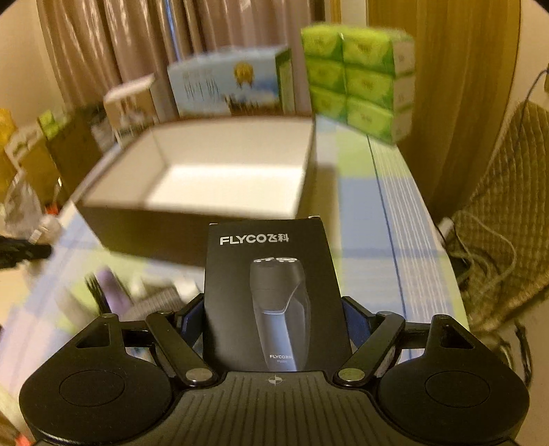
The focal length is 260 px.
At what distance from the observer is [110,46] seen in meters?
1.036

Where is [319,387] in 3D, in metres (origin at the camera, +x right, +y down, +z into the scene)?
(0.011, 0.038, 0.051)

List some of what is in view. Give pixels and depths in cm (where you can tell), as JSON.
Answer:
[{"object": "black shaver carton", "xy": [271, 292]}, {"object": "open box", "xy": [192, 219], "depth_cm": 27.0}]

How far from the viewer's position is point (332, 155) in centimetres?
51.1

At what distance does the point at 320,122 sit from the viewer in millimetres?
627

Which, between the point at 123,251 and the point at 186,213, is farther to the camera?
the point at 123,251

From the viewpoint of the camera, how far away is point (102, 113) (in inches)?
47.28

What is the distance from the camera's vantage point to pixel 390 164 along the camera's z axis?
476 mm

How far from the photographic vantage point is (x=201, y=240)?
0.295m

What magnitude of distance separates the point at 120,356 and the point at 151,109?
0.626 metres

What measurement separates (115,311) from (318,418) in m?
0.329

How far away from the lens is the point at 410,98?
0.468 meters

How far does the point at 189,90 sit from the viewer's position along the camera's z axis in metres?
0.539

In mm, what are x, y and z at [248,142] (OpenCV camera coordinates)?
(-48, -149, 463)

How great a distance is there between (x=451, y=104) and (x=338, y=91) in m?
0.362

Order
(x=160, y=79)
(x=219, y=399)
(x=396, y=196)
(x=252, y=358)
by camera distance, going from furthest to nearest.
1. (x=160, y=79)
2. (x=396, y=196)
3. (x=252, y=358)
4. (x=219, y=399)

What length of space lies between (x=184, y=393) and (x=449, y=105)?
2.747 ft

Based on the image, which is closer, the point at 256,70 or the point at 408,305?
the point at 408,305
